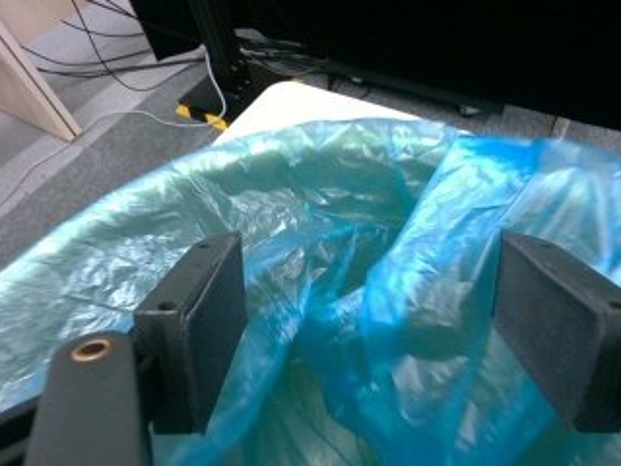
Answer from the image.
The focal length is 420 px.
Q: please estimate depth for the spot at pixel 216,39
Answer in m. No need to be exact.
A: 1.35 m.
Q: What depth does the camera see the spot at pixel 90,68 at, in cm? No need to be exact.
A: 176 cm.
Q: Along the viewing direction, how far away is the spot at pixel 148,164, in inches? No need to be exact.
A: 55 in.
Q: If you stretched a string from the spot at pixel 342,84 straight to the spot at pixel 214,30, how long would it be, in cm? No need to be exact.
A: 46 cm.
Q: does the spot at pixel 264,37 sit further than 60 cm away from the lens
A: Yes.
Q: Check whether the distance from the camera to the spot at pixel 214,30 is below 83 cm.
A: No.
